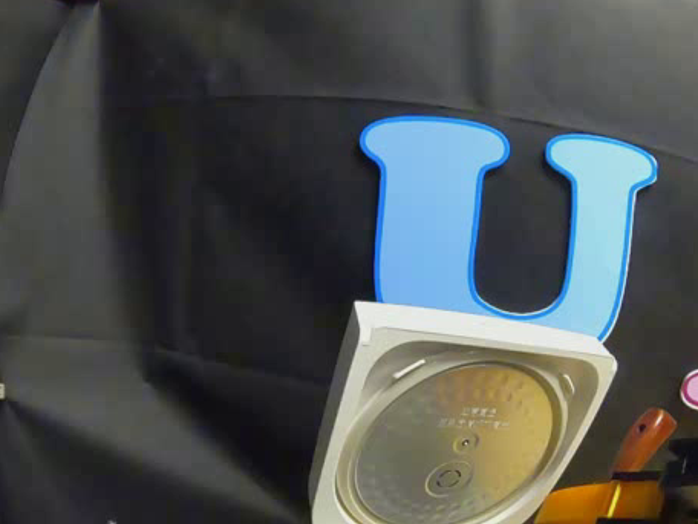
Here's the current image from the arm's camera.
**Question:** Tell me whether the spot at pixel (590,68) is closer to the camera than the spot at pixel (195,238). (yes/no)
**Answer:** Yes

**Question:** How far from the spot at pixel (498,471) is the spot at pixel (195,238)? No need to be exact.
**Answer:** 48 cm

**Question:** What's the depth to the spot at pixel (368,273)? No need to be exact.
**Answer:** 56 cm

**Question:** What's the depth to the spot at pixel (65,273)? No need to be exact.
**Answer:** 58 cm

